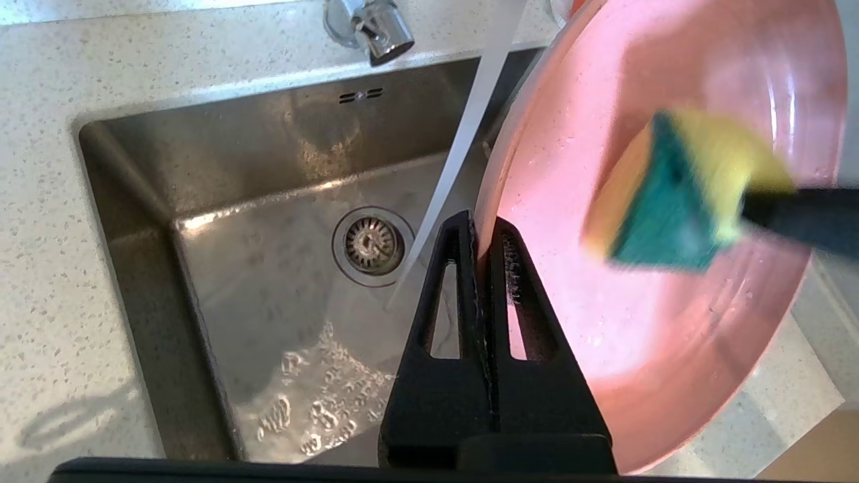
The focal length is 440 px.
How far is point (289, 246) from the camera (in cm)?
58.5
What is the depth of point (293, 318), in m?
0.555
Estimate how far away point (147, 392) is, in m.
0.298
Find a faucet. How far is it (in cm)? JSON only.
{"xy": [365, 22], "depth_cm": 37.5}
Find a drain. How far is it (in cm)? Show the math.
Location: (374, 237)
Edges: (354, 280), (385, 209)
Apparent span = √((385 - 354)² + (280 - 209)²) = 77 px
Physical span ≈ 11.6 cm
Depth = focal length · physical span / apparent span = 440 · 11.6 / 77 = 66.3 cm
